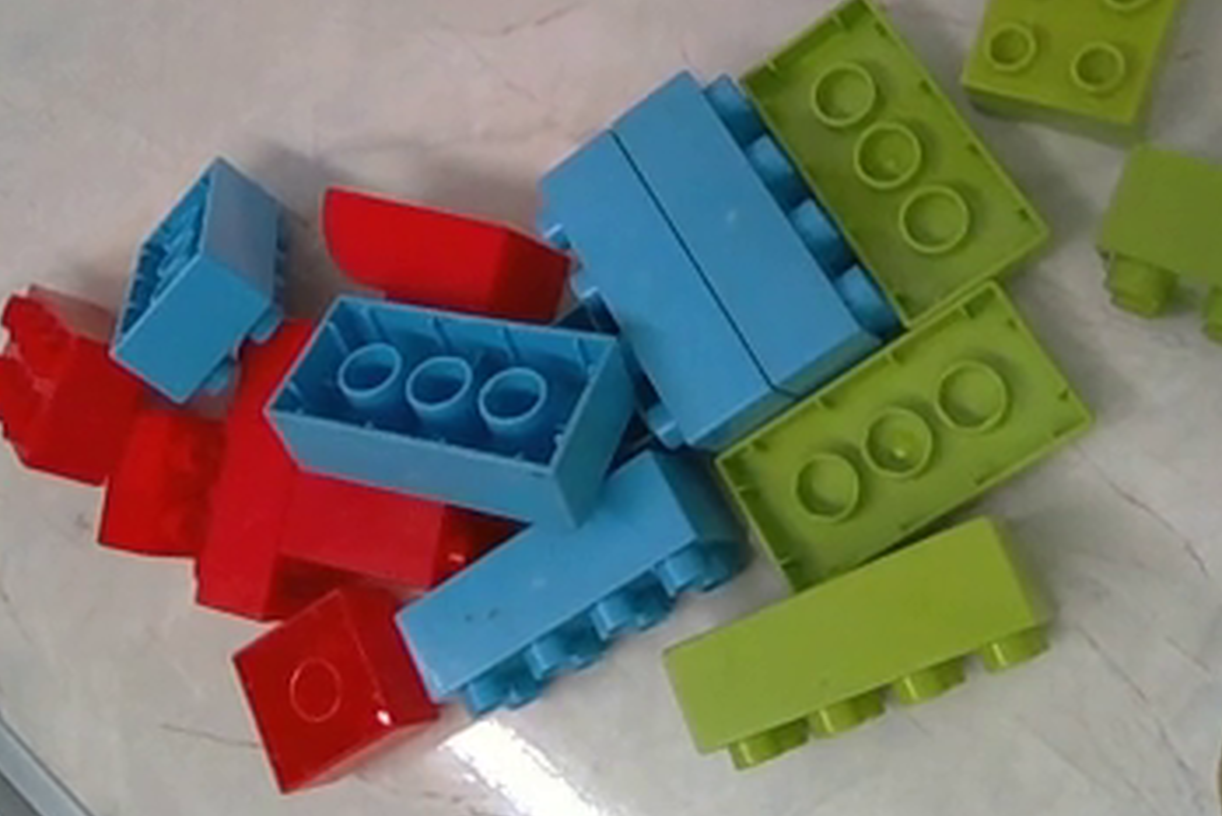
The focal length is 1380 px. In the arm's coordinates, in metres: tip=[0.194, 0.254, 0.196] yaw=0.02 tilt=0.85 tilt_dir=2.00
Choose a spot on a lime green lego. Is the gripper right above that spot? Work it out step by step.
Lime green lego: pixel (821, 660)
Going straight down, the gripper lands at: (932, 670)
Gap right in the picture ~ -0.019 m
Gap up in the picture ~ 0.001 m
Picture right, in the arm's axes = (cos(yaw), sin(yaw)) = (cos(0.02), sin(0.02)) = (1.000, 0.020)
Picture up, in the arm's axes = (-sin(yaw), cos(yaw)) = (-0.020, 1.000)
Move = gap right * picture right + gap up * picture up = -0.019 * (1.000, 0.020) + 0.001 * (-0.020, 1.000) = (-0.019, 0.001) m
New position = tip + move = (0.194, 0.254) + (-0.019, 0.001) = (0.175, 0.255) m
Length of the move = sqrt((-0.019)**2 + 0.001**2) = 0.019 m
Lined up (within 0.02 m)? 0.019 < 0.02, so yes
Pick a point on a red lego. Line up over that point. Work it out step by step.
Red lego: pixel (330, 681)
Going straight down, the gripper lands at: (932, 670)
Gap right in the picture ~ -0.125 m
Gap up in the picture ~ -0.002 m
Picture right, in the arm's axes = (cos(yaw), sin(yaw)) = (cos(0.02), sin(0.02)) = (1.000, 0.020)
Picture up, in the arm's axes = (-sin(yaw), cos(yaw)) = (-0.020, 1.000)
Move = gap right * picture right + gap up * picture up = -0.125 * (1.000, 0.020) + (-0.002) * (-0.020, 1.000) = (-0.125, -0.005) m
New position = tip + move = (0.194, 0.254) + (-0.125, -0.005) = (0.069, 0.249) m
Length of the move = sqrt((-0.125)**2 + (-0.005)**2) = 0.125 m
Already lined up (within 0.02 m)? 0.125 >= 0.02, so no
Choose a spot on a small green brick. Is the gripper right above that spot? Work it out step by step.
Small green brick: pixel (936, 222)
Going straight down, the gripper lands at: (932, 670)
Gap right in the picture ~ 0.006 m
Gap up in the picture ~ 0.082 m
Picture right, in the arm's axes = (cos(yaw), sin(yaw)) = (cos(0.02), sin(0.02)) = (1.000, 0.020)
Picture up, in the arm's axes = (-sin(yaw), cos(yaw)) = (-0.020, 1.000)
Move = gap right * picture right + gap up * picture up = 0.006 * (1.000, 0.020) + 0.082 * (-0.020, 1.000) = (0.004, 0.082) m
New position = tip + move = (0.194, 0.254) + (0.004, 0.082) = (0.198, 0.336) m
Length of the move = sqrt(0.004**2 + 0.082**2) = 0.082 m
Lined up (within 0.02 m)? 0.082 >= 0.02, so no
